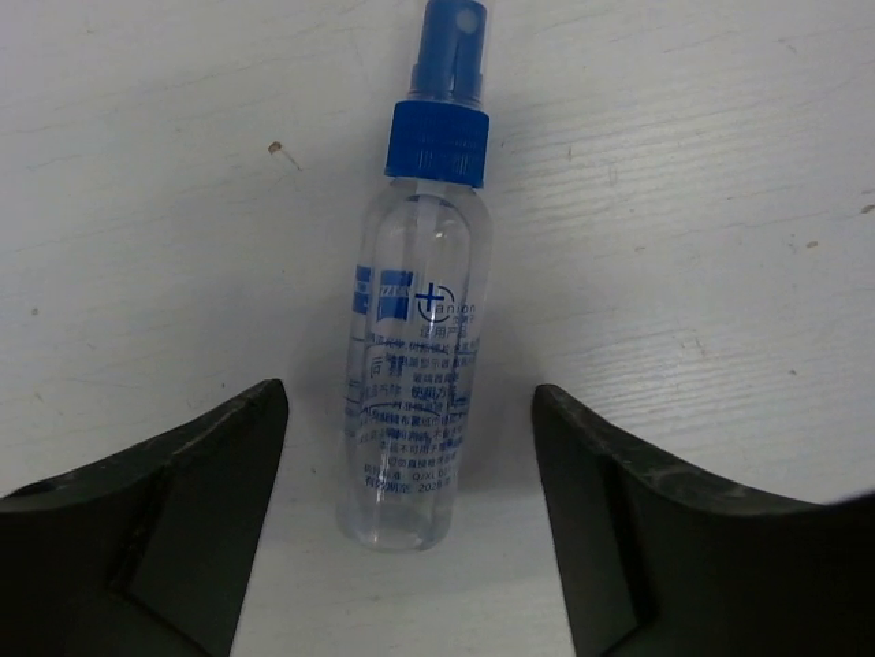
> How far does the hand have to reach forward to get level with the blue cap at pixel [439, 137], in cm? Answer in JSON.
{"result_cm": 2.3}
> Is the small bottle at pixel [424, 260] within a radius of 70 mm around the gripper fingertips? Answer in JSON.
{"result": true}
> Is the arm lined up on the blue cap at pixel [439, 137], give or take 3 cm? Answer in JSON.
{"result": false}
